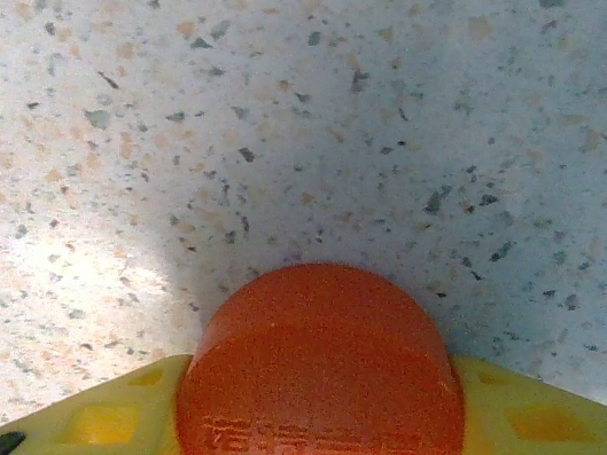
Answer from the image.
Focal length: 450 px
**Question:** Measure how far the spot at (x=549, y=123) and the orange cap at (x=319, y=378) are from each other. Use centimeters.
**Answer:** Best guess: 5.7 cm.

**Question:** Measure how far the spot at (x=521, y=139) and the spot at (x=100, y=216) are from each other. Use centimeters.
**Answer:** Best guess: 7.8 cm.

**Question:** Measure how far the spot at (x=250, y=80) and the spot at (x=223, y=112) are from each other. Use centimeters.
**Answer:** Best guess: 0.7 cm.

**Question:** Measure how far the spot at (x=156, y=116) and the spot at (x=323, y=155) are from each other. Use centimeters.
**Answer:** Best guess: 3.0 cm.

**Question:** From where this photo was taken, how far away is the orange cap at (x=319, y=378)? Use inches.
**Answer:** Estimated at 2.9 in.

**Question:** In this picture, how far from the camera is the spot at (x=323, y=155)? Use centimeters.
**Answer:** 7.9 cm from the camera.

